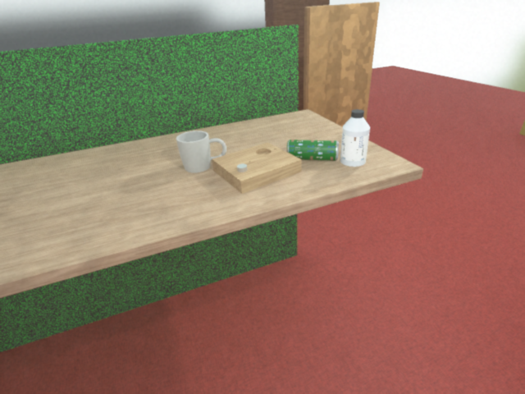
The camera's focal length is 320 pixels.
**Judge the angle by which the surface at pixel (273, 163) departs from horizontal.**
roughly 1 degree

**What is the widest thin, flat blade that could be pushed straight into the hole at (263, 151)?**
roughly 4 centimeters

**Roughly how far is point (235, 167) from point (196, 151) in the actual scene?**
roughly 11 centimeters

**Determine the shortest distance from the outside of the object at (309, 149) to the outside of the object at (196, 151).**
roughly 16 centimeters

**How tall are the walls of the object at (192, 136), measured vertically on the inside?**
roughly 8 centimeters

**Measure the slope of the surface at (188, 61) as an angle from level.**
roughly 90 degrees

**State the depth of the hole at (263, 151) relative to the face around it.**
roughly 1 centimeter

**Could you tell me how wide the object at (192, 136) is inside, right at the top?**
roughly 7 centimeters

